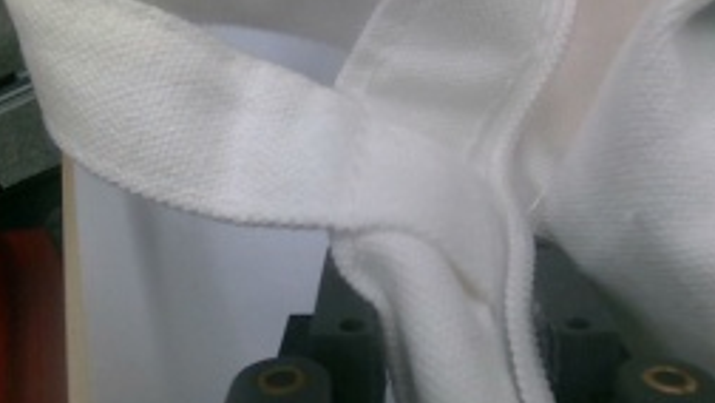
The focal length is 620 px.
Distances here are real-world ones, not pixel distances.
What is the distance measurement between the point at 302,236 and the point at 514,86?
2.22 inches

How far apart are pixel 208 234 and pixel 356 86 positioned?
0.051 metres

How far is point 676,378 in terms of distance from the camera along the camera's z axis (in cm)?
6.9

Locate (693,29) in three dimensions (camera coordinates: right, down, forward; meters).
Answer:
(0.048, -0.025, 0.088)

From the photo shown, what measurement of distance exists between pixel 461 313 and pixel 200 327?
0.246ft

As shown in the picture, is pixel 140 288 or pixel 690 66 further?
pixel 140 288

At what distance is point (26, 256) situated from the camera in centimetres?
29.7

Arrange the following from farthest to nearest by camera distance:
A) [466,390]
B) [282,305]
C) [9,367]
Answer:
[9,367] > [282,305] > [466,390]

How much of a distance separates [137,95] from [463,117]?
70 mm

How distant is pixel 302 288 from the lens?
126 mm

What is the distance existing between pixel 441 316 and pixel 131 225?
10.3 cm

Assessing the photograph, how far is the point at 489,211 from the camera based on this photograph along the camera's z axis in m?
0.113

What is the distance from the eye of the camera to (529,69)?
0.431ft

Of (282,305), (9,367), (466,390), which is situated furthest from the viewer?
(9,367)

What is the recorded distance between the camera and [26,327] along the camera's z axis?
25.3 cm

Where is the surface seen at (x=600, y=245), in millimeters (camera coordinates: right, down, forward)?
(43, 8, 106)

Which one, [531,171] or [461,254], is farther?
[531,171]

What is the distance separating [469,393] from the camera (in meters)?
0.078

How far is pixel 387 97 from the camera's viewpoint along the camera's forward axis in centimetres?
13.2

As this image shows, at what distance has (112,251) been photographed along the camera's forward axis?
6.15 inches

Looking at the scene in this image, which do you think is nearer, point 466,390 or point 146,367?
point 466,390

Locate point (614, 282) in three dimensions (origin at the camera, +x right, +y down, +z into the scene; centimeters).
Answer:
(4.4, 1.4, 10.4)

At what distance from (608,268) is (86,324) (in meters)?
0.118
